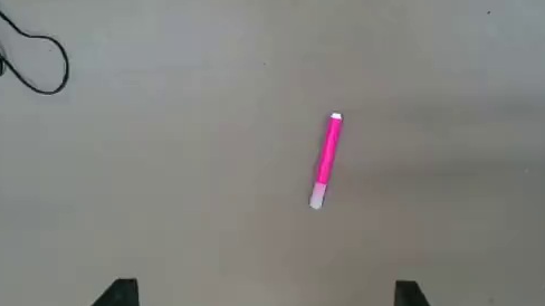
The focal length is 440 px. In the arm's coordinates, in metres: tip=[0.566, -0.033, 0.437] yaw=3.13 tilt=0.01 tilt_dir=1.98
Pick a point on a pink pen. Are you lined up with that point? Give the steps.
Pink pen: at (336, 118)
Spot straight below the gripper: (289, 139)
Offset right in the picture: about 0.062 m
Offset up in the picture: about 0.029 m
Picture right, in the arm's axes = (cos(yaw), sin(yaw)) = (cos(3.13), sin(3.13)) = (-1.000, 0.012)
Picture up, in the arm's axes = (-sin(yaw), cos(yaw)) = (-0.012, -1.000)
Move = offset right * picture right + offset up * picture up = 0.062 * (-1.000, 0.012) + 0.029 * (-0.012, -1.000) = (-0.062, -0.028) m
Goal = tip + move = (0.566, -0.033) + (-0.062, -0.028) = (0.504, -0.061) m
Length of the move = sqrt((-0.062)^2 + (-0.028)^2) = 0.068 m
Lined up (within 0.02 m)? 0.068 >= 0.02, so no
